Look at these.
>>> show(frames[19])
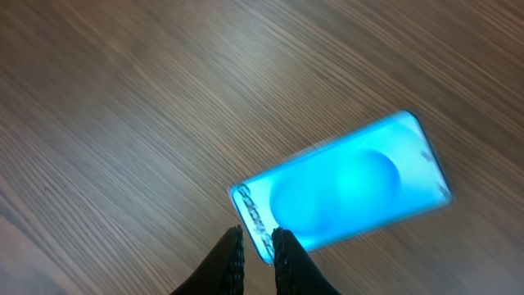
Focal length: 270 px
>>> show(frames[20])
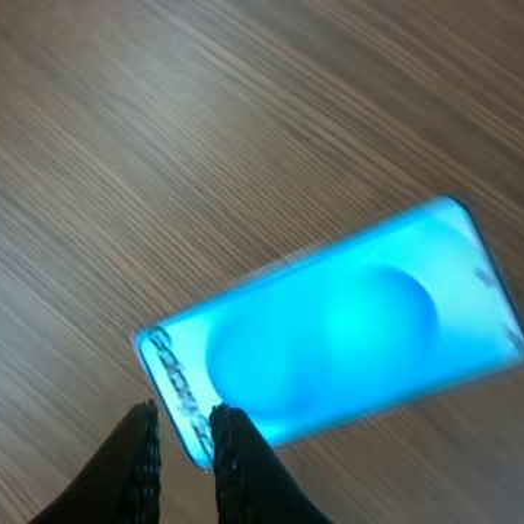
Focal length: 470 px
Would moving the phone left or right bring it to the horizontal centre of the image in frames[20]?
Left
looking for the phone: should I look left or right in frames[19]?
Right
